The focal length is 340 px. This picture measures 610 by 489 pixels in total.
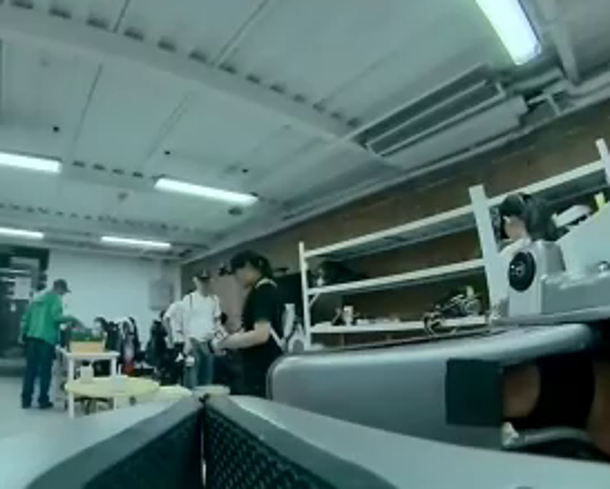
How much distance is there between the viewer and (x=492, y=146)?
3268mm

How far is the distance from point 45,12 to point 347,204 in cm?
379.0

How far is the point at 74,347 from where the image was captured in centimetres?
303.6

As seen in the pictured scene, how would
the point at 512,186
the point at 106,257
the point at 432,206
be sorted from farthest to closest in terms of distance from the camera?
the point at 106,257, the point at 432,206, the point at 512,186

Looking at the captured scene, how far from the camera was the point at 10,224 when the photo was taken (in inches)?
149.88

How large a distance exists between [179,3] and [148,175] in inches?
94.77

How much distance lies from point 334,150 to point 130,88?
2276mm

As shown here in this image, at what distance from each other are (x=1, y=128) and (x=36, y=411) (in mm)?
3212

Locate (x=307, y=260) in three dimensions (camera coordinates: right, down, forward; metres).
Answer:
(0.031, 0.190, 4.149)

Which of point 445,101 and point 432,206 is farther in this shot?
point 432,206

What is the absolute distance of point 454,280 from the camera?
3.240 m

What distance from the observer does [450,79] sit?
2564 millimetres

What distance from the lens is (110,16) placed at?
1.567m

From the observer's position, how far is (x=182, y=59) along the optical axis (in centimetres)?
203.6

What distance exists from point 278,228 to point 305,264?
1330 mm

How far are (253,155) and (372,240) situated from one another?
5.082ft

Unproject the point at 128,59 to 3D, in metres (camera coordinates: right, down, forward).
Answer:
(-1.054, -1.195, 1.741)

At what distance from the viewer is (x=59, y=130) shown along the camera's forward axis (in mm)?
2457

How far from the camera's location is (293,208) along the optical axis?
16.488 feet

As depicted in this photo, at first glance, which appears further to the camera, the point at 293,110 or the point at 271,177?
the point at 271,177

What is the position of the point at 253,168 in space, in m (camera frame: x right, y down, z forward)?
(-0.588, -0.907, 3.928)

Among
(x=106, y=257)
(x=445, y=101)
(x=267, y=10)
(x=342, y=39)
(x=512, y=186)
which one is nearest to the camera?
(x=267, y=10)

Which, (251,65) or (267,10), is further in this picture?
(251,65)
